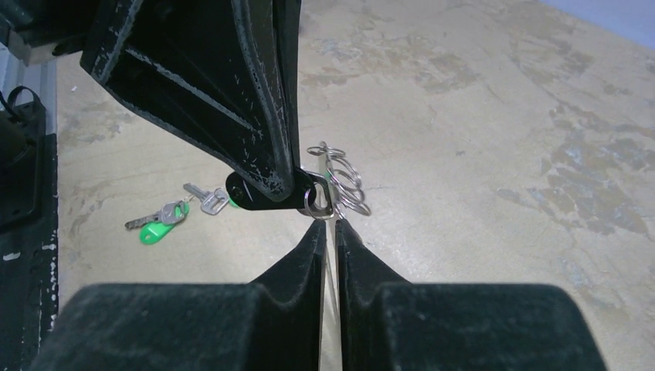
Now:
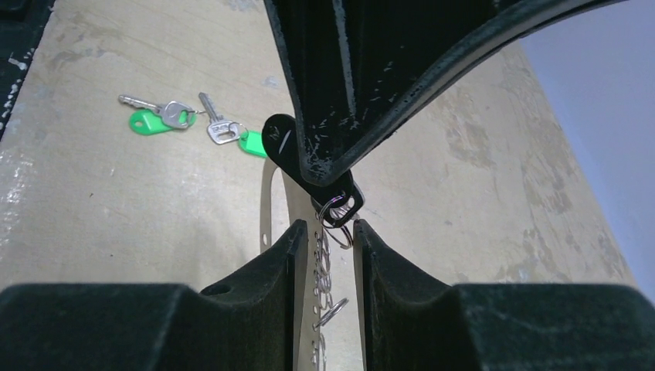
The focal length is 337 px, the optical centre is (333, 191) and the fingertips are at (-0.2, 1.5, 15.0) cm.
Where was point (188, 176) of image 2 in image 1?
[202, 253]
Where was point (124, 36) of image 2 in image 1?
[112, 181]
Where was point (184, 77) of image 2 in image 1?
[167, 182]
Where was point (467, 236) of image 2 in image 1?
[488, 153]
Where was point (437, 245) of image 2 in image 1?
[459, 179]
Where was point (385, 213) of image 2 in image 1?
[390, 182]
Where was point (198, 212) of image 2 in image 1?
[223, 275]
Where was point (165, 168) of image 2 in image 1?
[182, 258]
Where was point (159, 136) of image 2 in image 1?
[167, 236]
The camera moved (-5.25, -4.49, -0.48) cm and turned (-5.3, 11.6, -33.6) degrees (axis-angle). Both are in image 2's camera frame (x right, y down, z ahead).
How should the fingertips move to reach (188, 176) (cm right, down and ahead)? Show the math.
Same point in image 1: (202, 253)
Lens distortion: small
Corrected for the turn = (202, 253) rotated by (5.3, -11.6, 33.6) degrees = (114, 115)
Shift in x = 114 - 188 = -74 px
Pixels from centre = 114 - 333 = -219 px
Depth = (focal length * move right - pixels from centre * move ahead) / shift = (337 * (-5.25) - (-219) * (-0.48)) / (-74) = (-1769.25 - 105.12) / (-74) = -1874.37 / (-74) = 25.3 cm
Right of the camera = (x - centre x) * depth / focal length = (188 - 333) * 25.3 / 337 = -10.9 cm
Down from the camera = (y - centre y) * depth / focal length = (176 - 191) * 25.3 / 337 = -1.1 cm
From the fingertips = (right, down, depth) - fingertips = (-10.9, -1.1, 25.3) - (-0.2, 1.5, 15.0) = (-10.7, -2.6, 10.3) cm
If I closed now, would that point be between the fingertips? no
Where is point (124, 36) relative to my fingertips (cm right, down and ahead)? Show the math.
Same point in image 1: (112, 181)
Lens distortion: small
Corrected for the turn = (112, 181) rotated by (5.3, -11.6, 33.6) degrees = (58, -20)
Shift in x = 58 - 124 = -66 px
Pixels from centre = 58 - 333 = -275 px
Depth = (focal length * move right - pixels from centre * move ahead) / shift = (337 * (-5.25) - (-275) * (-0.48)) / (-66) = (-1769.25 - 132) / (-66) = -1901.25 / (-66) = 28.8 cm
Right of the camera: about -18.2 cm
Down from the camera: about -13.4 cm
From the fingertips = (right, down, depth) - fingertips = (-18.2, -13.4, 28.8) - (-0.2, 1.5, 15.0) = (-18.0, -14.9, 13.8) cm
If I closed now, would that point be between the fingertips? no
